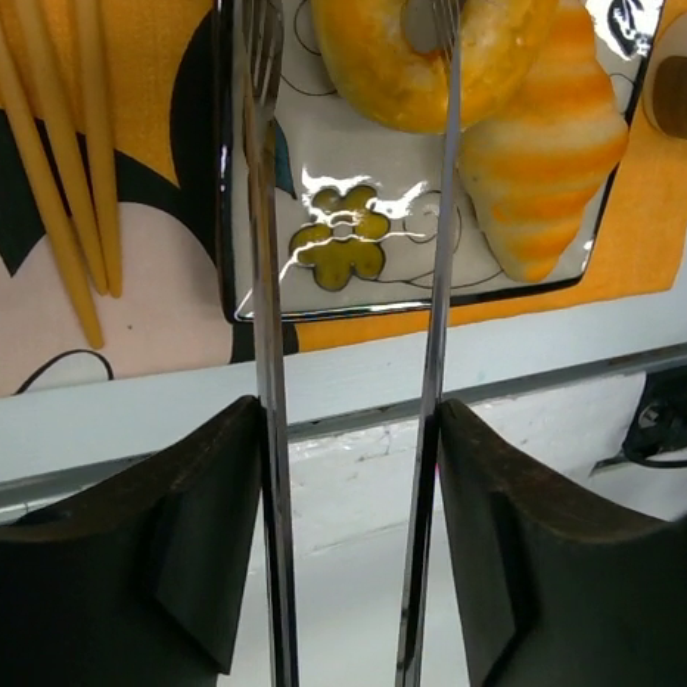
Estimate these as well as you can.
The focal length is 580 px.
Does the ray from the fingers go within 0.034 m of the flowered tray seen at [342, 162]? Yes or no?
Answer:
yes
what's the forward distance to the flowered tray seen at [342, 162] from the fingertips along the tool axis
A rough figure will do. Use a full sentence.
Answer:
Moving straight along its axis, the tool tip reaches the level of the flowered tray seen at [342, 162] after 13 cm.
